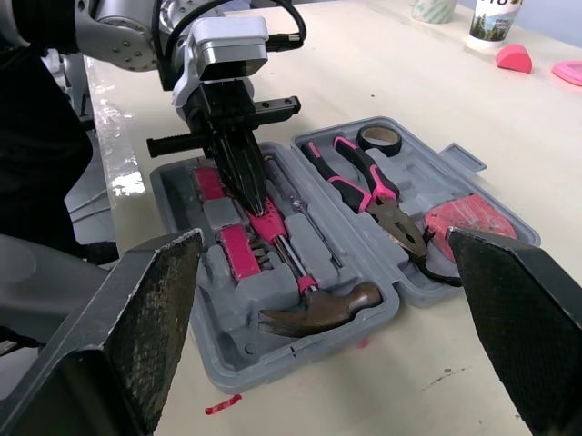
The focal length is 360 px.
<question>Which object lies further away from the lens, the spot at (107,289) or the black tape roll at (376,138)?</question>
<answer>black tape roll at (376,138)</answer>
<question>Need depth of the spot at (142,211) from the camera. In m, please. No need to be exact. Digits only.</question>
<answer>0.29</answer>
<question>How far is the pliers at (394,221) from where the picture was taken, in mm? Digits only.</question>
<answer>266</answer>
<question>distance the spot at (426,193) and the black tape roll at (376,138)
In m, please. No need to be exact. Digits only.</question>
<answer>0.09</answer>
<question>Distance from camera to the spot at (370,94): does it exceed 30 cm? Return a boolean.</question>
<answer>True</answer>
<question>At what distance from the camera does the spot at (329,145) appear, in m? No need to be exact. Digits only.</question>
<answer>0.34</answer>
